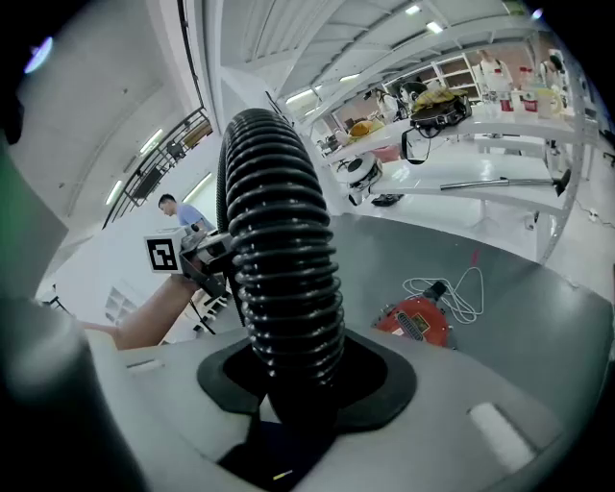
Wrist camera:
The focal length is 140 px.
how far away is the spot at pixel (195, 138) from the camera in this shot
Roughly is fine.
2.6 m.
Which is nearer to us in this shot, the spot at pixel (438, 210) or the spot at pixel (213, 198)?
The spot at pixel (438, 210).
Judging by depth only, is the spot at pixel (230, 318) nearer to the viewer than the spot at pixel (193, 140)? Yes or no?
Yes.
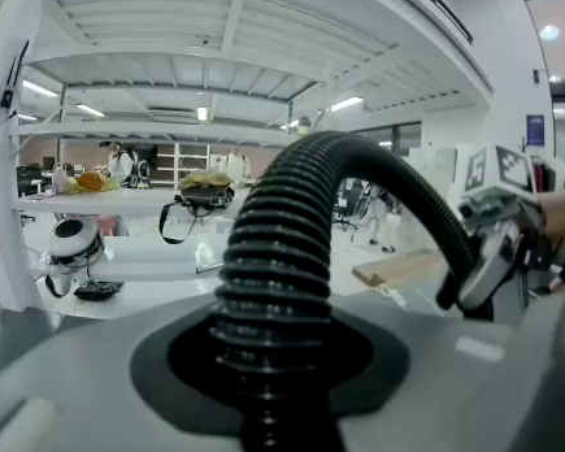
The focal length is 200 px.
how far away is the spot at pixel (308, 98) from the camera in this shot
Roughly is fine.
3.5 m.
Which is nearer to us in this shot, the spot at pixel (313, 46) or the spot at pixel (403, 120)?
The spot at pixel (313, 46).
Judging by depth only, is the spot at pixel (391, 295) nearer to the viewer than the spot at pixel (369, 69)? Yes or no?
Yes.
